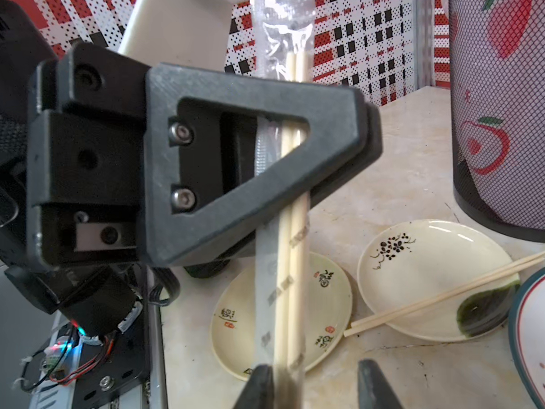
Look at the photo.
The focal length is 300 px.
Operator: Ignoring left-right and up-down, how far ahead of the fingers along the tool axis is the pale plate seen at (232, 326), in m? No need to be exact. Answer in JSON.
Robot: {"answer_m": 0.18}
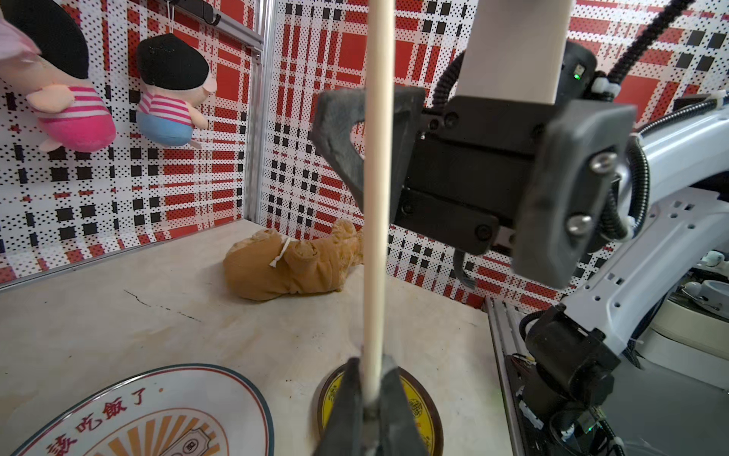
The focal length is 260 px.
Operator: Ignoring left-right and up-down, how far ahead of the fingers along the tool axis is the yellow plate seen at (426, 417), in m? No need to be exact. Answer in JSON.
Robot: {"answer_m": 0.12}
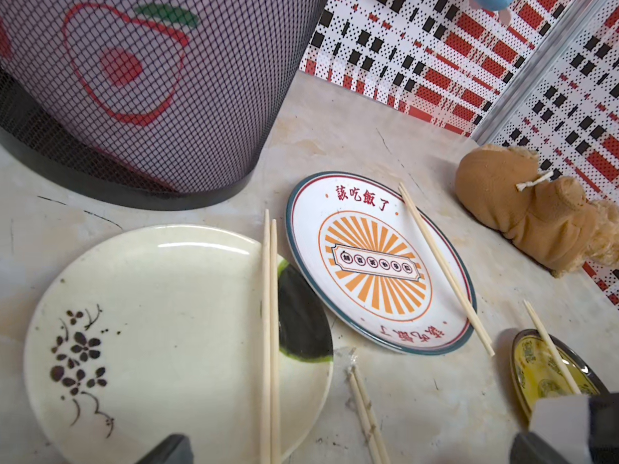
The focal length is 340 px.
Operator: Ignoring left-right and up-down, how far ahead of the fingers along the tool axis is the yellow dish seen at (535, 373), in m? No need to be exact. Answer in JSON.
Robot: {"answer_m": 0.19}
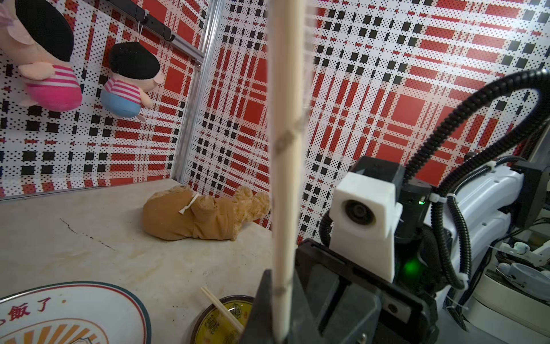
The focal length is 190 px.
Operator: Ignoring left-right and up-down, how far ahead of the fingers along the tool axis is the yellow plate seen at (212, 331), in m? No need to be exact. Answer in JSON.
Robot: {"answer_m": 0.09}
